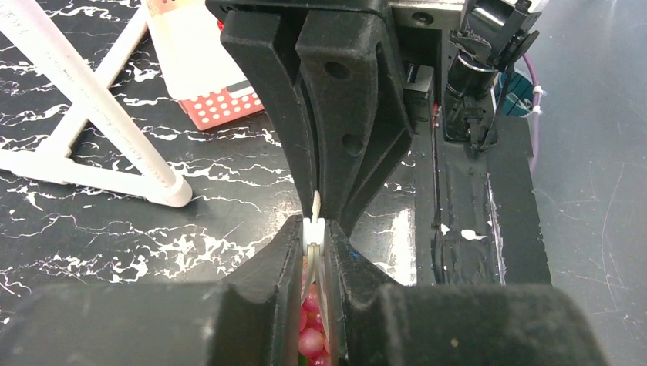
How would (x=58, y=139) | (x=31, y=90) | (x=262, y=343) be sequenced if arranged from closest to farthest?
(x=262, y=343) → (x=58, y=139) → (x=31, y=90)

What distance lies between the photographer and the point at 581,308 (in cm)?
35.8

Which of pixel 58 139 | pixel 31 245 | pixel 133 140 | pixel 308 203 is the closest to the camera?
pixel 308 203

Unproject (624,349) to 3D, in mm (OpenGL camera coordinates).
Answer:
(308, -170, -341)

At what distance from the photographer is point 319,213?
5.82 inches

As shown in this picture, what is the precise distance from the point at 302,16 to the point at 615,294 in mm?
455

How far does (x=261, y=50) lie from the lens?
0.100m

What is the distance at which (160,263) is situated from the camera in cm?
38.3

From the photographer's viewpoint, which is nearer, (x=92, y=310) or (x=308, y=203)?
(x=92, y=310)

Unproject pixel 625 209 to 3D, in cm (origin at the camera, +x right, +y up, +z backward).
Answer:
(36.9, -3.3, -40.8)

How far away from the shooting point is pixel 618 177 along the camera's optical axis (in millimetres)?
428

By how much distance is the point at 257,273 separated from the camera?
3.33 inches

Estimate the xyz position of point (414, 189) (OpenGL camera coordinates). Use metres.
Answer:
(0.115, -0.008, -0.424)

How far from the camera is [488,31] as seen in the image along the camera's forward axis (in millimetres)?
371

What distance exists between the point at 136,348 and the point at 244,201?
1.302 ft

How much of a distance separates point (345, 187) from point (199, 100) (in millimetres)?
325

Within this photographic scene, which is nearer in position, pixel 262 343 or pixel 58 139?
pixel 262 343

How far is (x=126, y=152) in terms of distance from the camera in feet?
0.976

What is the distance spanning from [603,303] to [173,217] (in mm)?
500

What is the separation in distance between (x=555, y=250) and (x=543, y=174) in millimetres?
101

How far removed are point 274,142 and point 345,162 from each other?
338 millimetres

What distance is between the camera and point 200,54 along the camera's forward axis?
524mm

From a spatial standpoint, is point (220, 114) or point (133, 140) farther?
point (220, 114)
